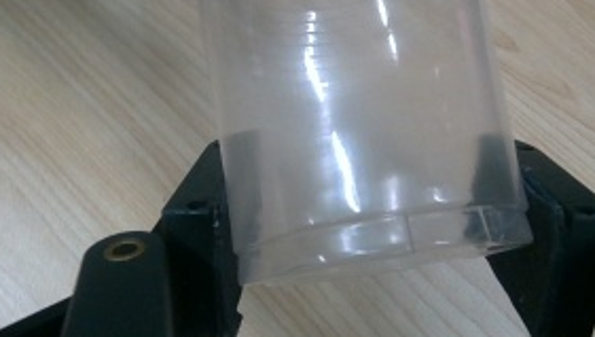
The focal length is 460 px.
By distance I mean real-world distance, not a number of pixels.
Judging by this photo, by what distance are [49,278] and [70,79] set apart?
8.2 cm

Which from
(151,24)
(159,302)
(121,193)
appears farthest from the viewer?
(151,24)

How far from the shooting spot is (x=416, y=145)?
2.76 inches

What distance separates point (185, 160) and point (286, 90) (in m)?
0.129

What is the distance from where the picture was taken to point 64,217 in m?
0.181

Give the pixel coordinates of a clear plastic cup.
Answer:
(361,75)

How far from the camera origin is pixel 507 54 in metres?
0.228

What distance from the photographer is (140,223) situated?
183 mm

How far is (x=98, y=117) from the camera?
0.640ft

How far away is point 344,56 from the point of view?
71 millimetres

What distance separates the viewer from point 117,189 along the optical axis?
0.187 meters

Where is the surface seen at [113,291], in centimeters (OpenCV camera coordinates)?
(-2.4, 1.6, 6.2)

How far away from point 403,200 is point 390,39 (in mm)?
25

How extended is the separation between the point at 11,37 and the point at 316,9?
0.611ft

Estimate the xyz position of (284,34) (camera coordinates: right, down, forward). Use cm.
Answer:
(-0.2, -2.1, 7.2)

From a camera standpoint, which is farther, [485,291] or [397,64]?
[485,291]

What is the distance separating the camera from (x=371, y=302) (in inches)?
7.19

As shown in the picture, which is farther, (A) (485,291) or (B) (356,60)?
(A) (485,291)
